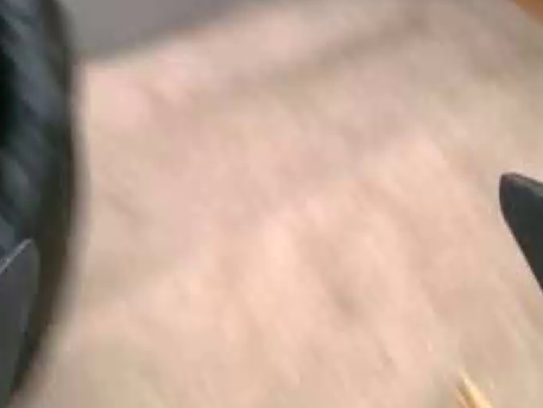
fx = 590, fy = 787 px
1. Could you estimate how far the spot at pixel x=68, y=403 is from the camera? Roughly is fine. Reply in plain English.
The spot at pixel x=68, y=403 is at a depth of 23 inches.
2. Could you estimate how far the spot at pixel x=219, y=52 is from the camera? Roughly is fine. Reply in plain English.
The spot at pixel x=219, y=52 is at a depth of 37 inches.
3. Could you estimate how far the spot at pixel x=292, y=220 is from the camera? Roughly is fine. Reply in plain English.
The spot at pixel x=292, y=220 is at a depth of 30 inches.
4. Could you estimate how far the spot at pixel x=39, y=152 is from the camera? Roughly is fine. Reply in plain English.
The spot at pixel x=39, y=152 is at a depth of 11 inches.
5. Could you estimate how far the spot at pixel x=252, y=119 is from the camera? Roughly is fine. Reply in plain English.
The spot at pixel x=252, y=119 is at a depth of 34 inches.
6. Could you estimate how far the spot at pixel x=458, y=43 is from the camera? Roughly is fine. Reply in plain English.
The spot at pixel x=458, y=43 is at a depth of 42 inches.
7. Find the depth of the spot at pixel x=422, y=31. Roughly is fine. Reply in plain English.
The distance from the camera to the spot at pixel x=422, y=31 is 42 inches.
